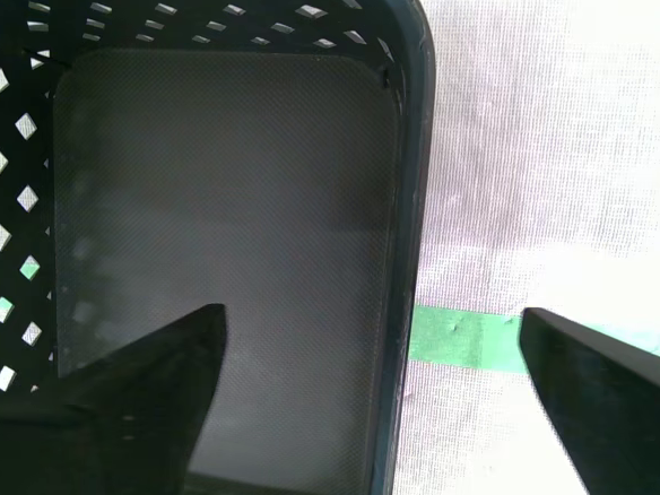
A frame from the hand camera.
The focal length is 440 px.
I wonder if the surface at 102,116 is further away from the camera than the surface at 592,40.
yes
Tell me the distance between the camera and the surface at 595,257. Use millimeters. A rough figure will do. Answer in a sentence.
Its depth is about 132 mm.
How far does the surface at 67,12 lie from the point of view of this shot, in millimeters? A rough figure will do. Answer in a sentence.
It's about 120 mm away.
